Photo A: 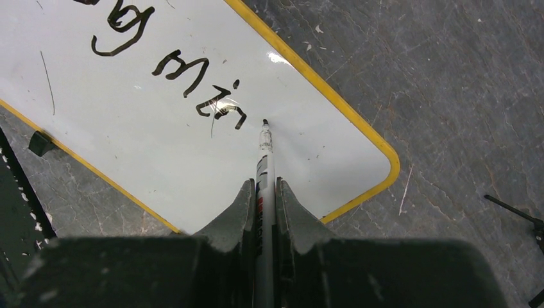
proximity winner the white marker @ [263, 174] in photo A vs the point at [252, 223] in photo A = point at [252, 223] in photo A
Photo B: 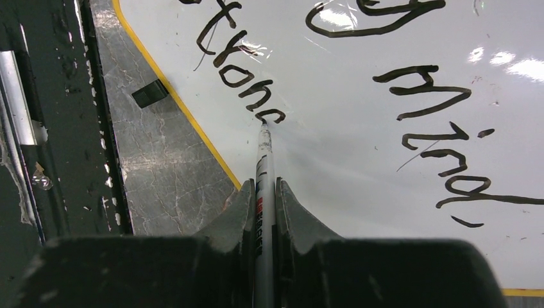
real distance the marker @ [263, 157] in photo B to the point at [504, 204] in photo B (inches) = 5.3
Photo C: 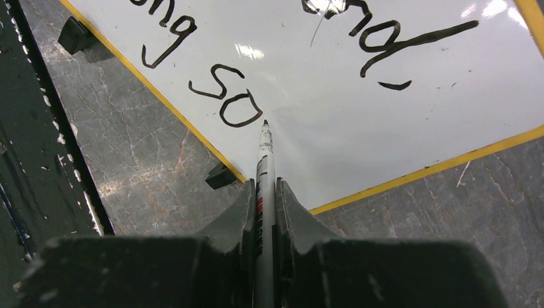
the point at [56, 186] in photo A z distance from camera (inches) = 11.0
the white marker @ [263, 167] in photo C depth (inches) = 5.9
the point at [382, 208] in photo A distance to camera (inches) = 13.9
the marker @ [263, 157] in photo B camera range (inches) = 6.2
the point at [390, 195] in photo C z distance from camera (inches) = 12.1
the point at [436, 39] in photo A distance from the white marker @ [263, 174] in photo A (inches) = 13.8
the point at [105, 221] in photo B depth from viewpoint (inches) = 9.4
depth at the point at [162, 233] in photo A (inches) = 11.8
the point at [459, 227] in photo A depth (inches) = 14.9
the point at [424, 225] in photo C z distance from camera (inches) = 12.7
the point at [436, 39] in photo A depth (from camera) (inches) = 14.3
